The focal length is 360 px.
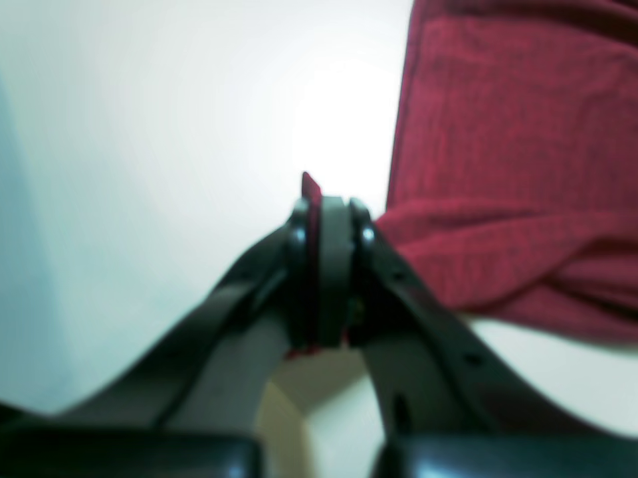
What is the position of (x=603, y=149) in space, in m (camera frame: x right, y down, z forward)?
(0.157, -0.050, 0.197)

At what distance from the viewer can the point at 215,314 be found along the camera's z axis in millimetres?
71

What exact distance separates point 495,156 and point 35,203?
23.8cm

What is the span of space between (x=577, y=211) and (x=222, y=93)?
0.653 feet

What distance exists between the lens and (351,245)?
0.100m

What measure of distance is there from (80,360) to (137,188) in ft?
0.276

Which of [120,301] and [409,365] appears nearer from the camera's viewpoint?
[409,365]

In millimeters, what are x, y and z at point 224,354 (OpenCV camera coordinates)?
(-17, 21, 66)

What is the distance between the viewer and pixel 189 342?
63 millimetres

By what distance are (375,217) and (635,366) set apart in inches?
5.55

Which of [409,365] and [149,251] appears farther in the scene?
[149,251]

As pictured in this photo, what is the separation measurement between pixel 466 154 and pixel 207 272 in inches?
5.80

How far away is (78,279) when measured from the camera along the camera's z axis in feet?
0.559

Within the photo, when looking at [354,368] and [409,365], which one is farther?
[354,368]

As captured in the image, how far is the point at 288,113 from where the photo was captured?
7.69 inches

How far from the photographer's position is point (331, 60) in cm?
20.5

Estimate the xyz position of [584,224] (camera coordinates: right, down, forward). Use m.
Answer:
(0.136, -0.007, 0.183)

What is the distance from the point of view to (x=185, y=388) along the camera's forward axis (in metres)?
0.054

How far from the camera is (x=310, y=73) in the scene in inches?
7.96

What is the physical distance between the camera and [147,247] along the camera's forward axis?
0.175 metres

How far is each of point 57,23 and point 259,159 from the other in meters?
0.146
